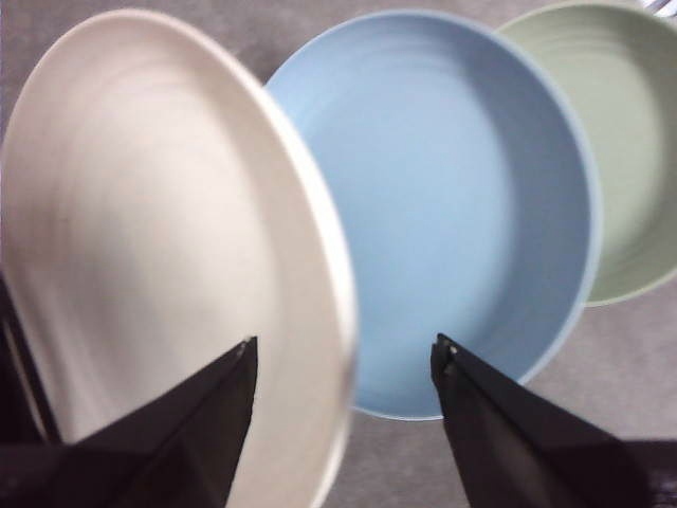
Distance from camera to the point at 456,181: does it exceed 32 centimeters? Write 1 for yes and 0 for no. 0
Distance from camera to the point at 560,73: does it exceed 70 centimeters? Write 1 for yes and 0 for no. 0
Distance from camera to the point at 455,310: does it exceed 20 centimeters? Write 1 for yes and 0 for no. 1
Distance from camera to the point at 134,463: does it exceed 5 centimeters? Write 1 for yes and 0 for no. 1
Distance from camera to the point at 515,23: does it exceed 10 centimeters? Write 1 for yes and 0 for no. 1
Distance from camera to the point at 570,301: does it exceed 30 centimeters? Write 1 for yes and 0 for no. 0
